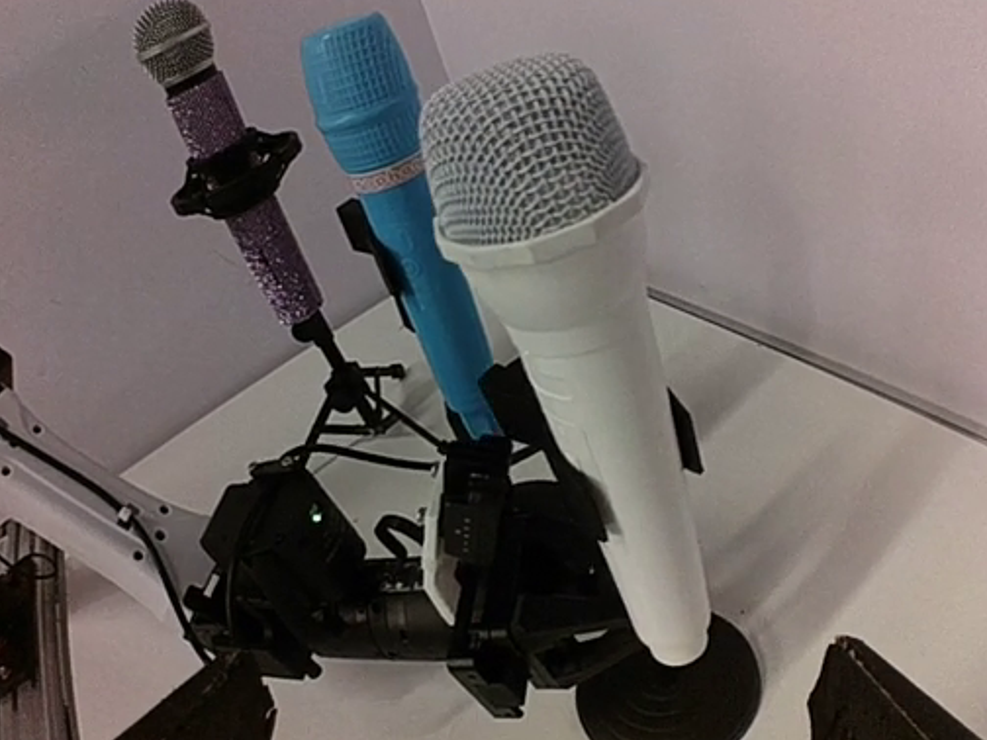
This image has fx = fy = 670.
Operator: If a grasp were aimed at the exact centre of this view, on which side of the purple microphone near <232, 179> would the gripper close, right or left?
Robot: right
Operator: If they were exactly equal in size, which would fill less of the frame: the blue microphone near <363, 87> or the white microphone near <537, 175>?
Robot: the blue microphone
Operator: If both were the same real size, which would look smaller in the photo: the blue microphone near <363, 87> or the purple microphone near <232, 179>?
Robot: the purple microphone
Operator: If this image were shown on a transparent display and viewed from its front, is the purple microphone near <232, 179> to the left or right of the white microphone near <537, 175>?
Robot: left
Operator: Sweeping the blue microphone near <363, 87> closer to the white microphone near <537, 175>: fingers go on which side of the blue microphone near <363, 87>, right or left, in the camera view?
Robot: left
